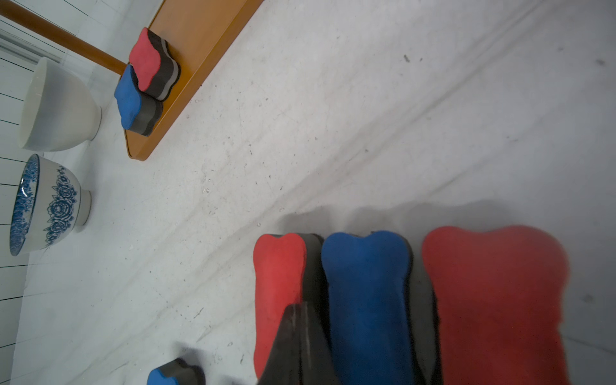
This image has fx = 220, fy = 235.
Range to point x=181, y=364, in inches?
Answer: 6.2 inches.
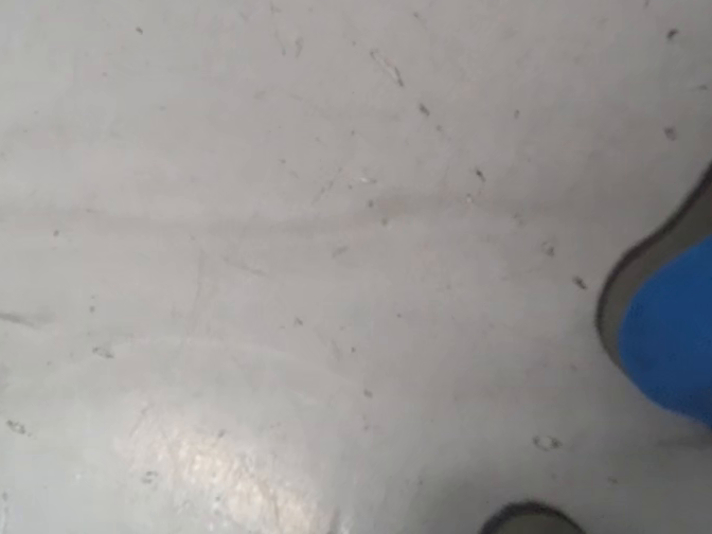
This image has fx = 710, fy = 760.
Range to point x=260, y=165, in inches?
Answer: 4.7 inches.
